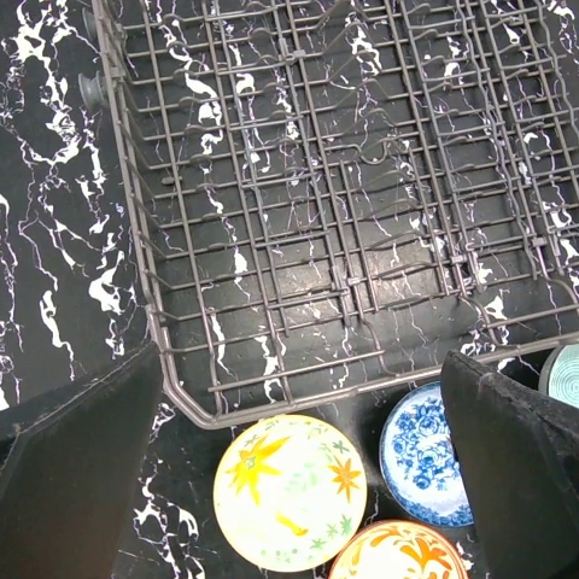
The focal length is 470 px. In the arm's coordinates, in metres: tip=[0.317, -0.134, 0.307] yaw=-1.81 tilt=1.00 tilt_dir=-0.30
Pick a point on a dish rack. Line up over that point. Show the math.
Dish rack: at (376, 186)
Going straight down, the gripper lands at: (274, 351)
Gap right in the picture ≈ 0.098 m
Gap up in the picture ≈ 0.160 m
Picture right, in the arm's axes = (cos(yaw), sin(yaw)) = (cos(-1.81), sin(-1.81)) = (-0.237, -0.972)
Picture up, in the arm's axes = (-sin(yaw), cos(yaw)) = (0.972, -0.237)
Move = gap right * picture right + gap up * picture up = 0.098 * (-0.237, -0.972) + 0.160 * (0.972, -0.237) = (0.132, -0.133) m
New position = tip + move = (0.317, -0.134) + (0.132, -0.133) = (0.449, -0.267) m
Length of the move = sqrt(0.132^2 + (-0.133)^2) = 0.187 m
Lined up before the move (within 0.02 m)? 0.187 >= 0.02, so no
